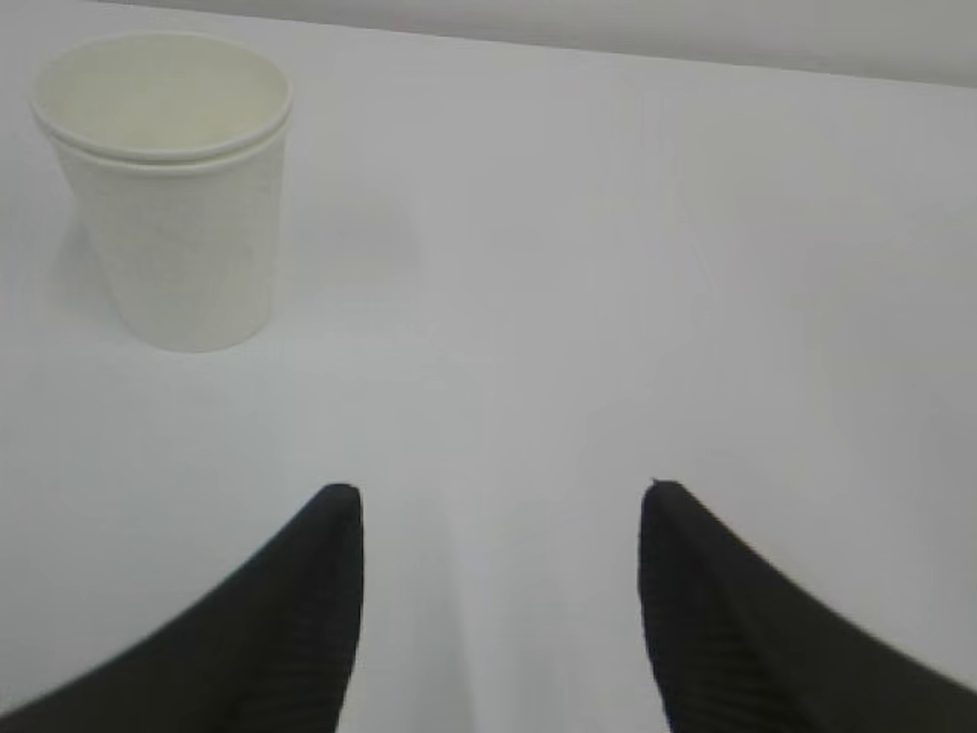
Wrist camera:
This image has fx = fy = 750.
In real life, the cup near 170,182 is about 100 mm long.
